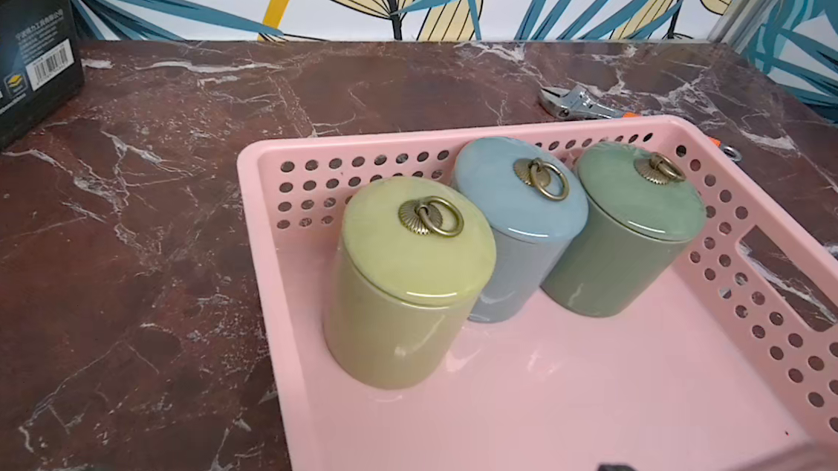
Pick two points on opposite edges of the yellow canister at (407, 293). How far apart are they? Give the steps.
True size: about 11.1 cm
Edges: (387, 389), (431, 181)
Size in the image = sqrt((431 - 387)^2 + (389 - 181)^2) = 213 px
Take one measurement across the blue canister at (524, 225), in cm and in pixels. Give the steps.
True size: about 8.9 cm
Edges: (514, 139), (533, 293)
Size in the image = sqrt((533 - 514)^2 + (293 - 139)^2) = 155 px
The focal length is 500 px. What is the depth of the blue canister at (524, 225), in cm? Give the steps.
Distance = focal length * true size / size in the image = 500 * 8.9 / 155 = 28.7 cm
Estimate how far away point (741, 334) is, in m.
0.344
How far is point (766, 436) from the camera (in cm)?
30.8
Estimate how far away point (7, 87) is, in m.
0.336
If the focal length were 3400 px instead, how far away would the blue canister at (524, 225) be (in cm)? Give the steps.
Distance = focal length * true size / size in the image = 3400 * 8.9 / 155 = 195.2 cm
